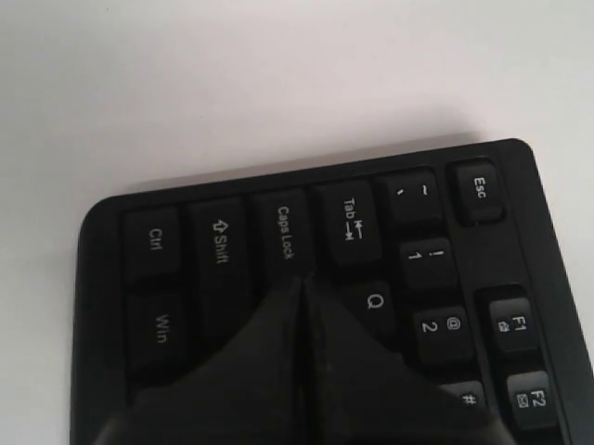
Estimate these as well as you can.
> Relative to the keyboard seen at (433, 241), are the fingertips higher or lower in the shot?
The fingertips are lower in the shot.
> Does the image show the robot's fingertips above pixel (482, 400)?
Yes.
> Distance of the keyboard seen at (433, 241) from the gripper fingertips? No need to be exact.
My estimate: 0.05 m.
